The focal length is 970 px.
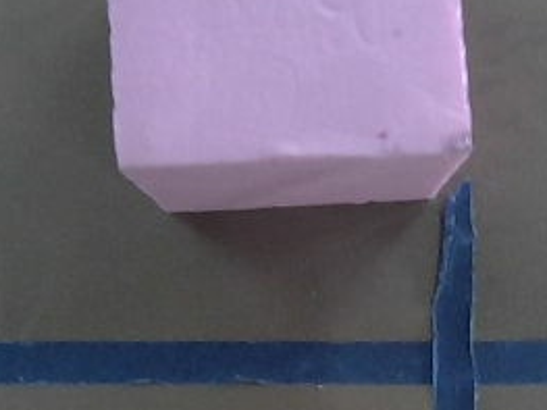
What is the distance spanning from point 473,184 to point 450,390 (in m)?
0.05

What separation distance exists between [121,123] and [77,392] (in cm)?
7.9

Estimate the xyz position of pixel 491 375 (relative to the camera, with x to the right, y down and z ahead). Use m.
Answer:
(0.050, 0.039, 0.219)

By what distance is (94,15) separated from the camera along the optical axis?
0.23m

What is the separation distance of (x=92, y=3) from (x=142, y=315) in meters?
0.08

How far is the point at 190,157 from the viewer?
6.64 inches

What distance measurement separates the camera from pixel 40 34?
23.3 centimetres

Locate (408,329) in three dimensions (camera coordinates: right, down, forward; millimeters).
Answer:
(31, 29, 221)

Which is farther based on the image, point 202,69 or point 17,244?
point 17,244

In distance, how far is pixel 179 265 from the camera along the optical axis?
224mm

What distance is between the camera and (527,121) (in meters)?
0.23

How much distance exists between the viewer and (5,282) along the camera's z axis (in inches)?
8.86

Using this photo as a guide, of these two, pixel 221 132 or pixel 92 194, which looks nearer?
pixel 221 132

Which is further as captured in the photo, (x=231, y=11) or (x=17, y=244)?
(x=17, y=244)

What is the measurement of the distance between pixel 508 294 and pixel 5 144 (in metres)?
0.12

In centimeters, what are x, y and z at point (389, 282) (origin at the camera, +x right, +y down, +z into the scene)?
(2.7, 1.8, 22.3)

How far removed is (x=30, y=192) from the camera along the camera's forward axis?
0.23 m

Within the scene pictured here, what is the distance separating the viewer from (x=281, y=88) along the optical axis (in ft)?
0.56

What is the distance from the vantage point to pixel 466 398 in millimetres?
218

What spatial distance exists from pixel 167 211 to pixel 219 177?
0.04 metres

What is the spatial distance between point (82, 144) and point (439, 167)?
0.296 feet
